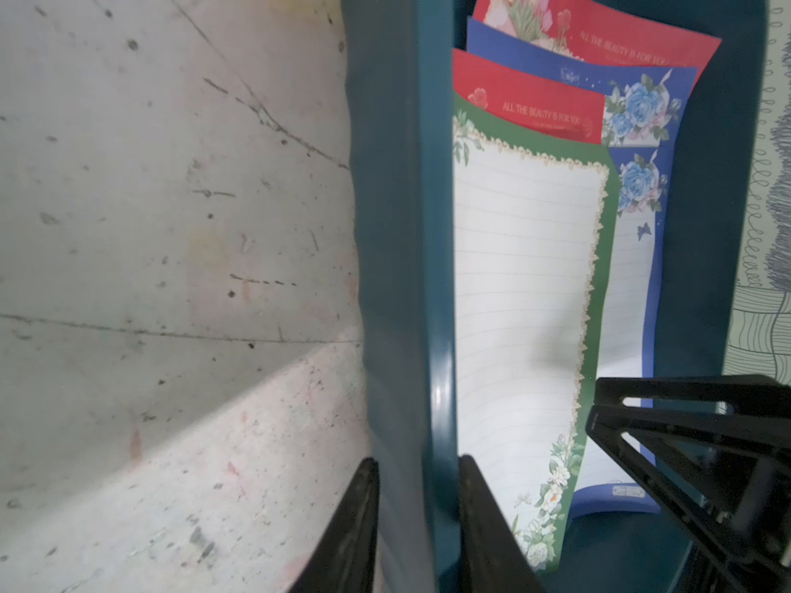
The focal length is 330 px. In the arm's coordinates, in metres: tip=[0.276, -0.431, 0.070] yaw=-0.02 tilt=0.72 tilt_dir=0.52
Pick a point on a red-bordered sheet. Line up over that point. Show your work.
Red-bordered sheet: pixel (560, 109)
Where the gripper would land: (340, 406)
Offset right in the image ≈ 0.120 m
Offset up in the image ≈ 0.128 m
Image right, in the arm's axes = (cos(yaw), sin(yaw)) = (cos(-0.02), sin(-0.02)) = (1.000, -0.020)
Image up, in the arm's axes = (-sin(yaw), cos(yaw)) = (0.020, 1.000)
Move = offset right * image right + offset up * image up = 0.120 * (1.000, -0.020) + 0.128 * (0.020, 1.000) = (0.123, 0.126) m
Target = tip + move = (0.276, -0.431) + (0.123, 0.126) = (0.399, -0.305) m
Length of the move = sqrt(0.123^2 + 0.126^2) = 0.176 m
Already lined up (within 0.02 m)? 0.176 >= 0.02, so no
